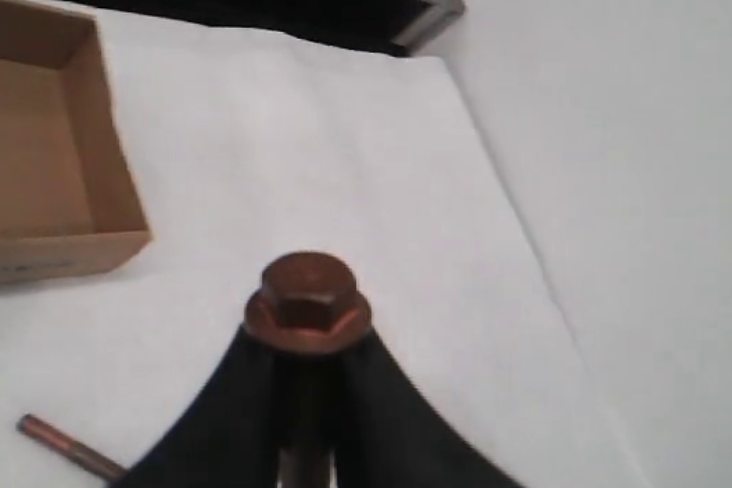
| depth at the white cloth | 54.9 cm |
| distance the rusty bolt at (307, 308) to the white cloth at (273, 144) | 45.2 cm |
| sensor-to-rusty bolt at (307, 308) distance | 10.0 cm |
